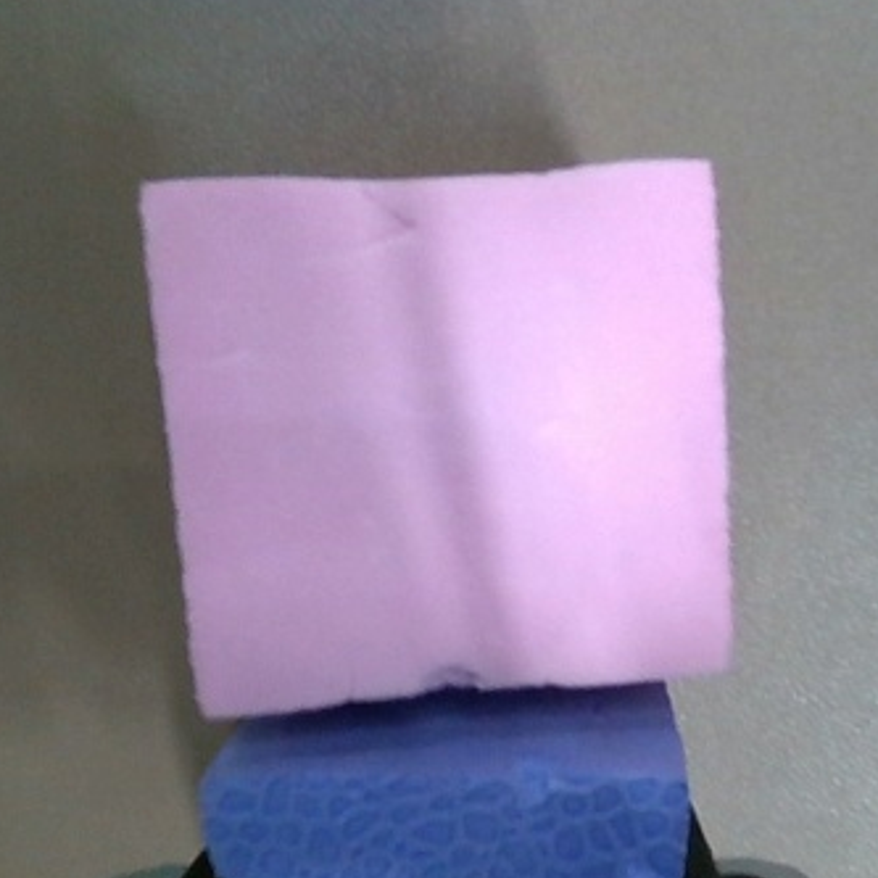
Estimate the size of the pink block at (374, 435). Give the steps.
True size ~ 6.2 cm
Edge pixels: (172, 451), (724, 409)
Size in pixels = sqrt((724 - 172)**2 + (451 - 409)**2) = 554 px
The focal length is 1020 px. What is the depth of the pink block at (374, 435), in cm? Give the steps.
Depth = focal length * true size / size in pixels = 1020 * 6.2 / 554 = 11.4 cm
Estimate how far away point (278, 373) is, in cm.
11.2
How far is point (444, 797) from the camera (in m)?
0.112
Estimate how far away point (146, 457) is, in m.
0.175
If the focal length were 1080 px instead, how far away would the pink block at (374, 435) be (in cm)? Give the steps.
Depth = focal length * true size / size in pixels = 1080 * 6.2 / 554 = 12.1 cm
